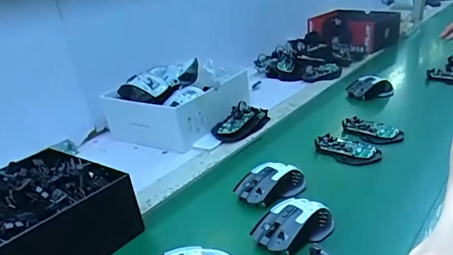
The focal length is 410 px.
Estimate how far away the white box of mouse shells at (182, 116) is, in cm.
85.0
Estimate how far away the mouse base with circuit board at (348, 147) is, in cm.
70.0
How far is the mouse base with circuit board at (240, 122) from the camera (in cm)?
81.7
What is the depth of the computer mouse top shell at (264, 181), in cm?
60.4
